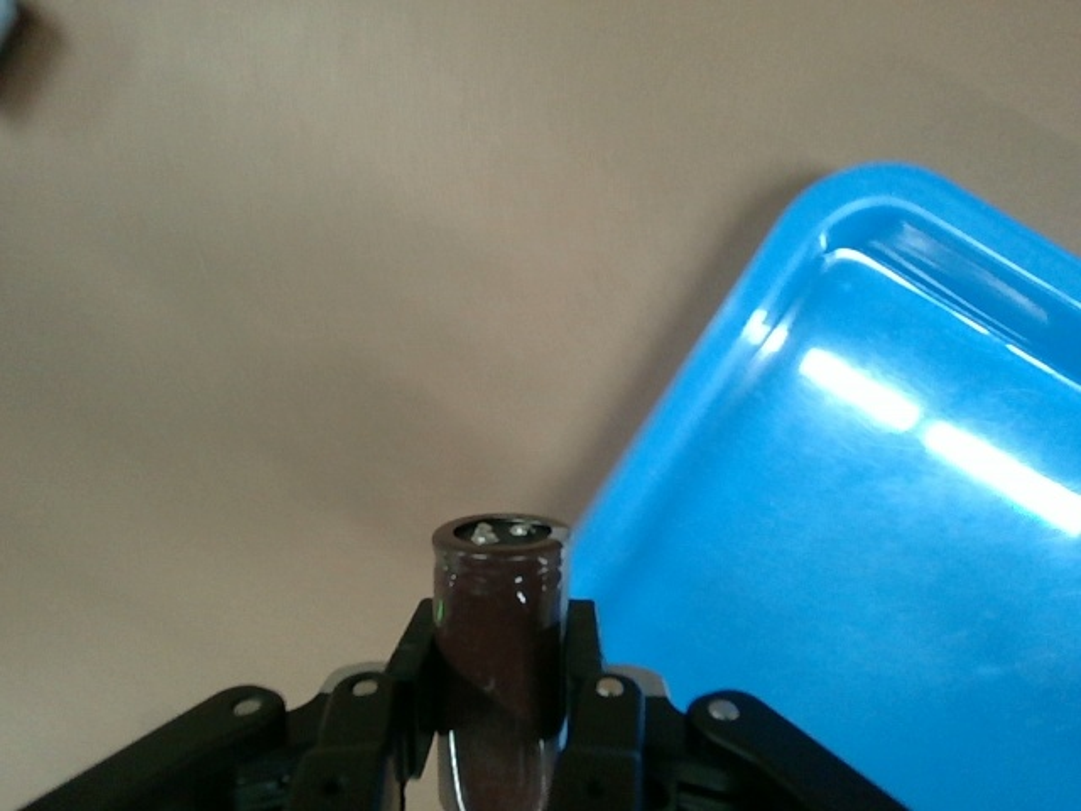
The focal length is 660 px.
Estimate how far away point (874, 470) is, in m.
0.247
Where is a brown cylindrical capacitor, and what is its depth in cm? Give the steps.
Location: (500, 565)
Edge pixels: (445, 663), (561, 663)
Apparent size = 561 - 445 = 116 px
Physical size ≈ 2.3 cm
Distance = focal length × physical size / apparent size = 660 × 2.3 / 116 = 13.1 cm
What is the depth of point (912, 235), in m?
0.218
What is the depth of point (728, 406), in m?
0.250
